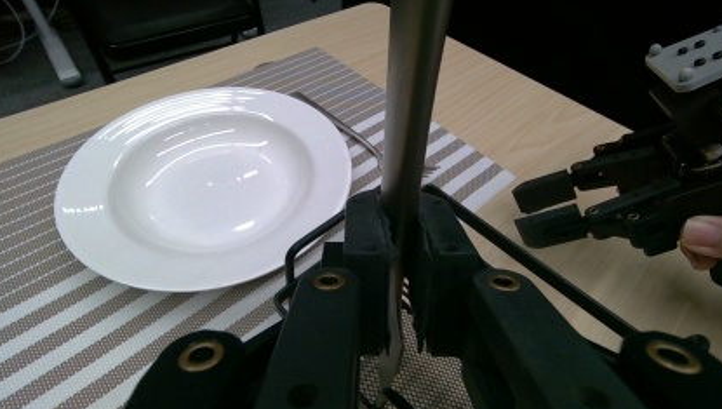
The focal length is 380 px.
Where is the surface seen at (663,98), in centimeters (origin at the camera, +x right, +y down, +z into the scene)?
(16.3, -5.7, 20.1)

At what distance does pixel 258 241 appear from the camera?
269 mm

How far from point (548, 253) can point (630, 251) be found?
0.232ft

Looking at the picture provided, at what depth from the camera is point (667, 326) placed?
0.870 feet

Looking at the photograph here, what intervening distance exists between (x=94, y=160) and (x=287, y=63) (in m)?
0.245

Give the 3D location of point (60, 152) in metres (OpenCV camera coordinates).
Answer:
(-0.268, -0.046, 0.335)

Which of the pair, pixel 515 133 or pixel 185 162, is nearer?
pixel 185 162

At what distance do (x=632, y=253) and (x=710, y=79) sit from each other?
0.562 feet

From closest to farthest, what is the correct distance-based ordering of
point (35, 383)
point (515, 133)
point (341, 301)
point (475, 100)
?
point (341, 301) < point (35, 383) < point (515, 133) < point (475, 100)

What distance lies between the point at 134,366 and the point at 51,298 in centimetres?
8.1

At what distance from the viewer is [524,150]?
1.252 feet

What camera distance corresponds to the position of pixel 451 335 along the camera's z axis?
0.083 m

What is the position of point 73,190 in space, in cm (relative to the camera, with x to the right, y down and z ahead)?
(-20.3, -1.0, 26.6)

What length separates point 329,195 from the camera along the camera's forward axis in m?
0.282

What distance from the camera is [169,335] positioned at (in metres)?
0.239

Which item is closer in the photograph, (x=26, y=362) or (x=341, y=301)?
(x=341, y=301)

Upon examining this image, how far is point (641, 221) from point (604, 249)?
4.57 inches

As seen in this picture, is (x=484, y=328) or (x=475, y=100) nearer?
(x=484, y=328)

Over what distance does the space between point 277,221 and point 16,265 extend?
180 millimetres

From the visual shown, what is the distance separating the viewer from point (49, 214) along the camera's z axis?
29.1 cm

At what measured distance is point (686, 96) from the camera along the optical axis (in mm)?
189

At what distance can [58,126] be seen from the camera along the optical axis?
358 mm

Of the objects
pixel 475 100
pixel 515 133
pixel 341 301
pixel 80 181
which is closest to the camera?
pixel 341 301
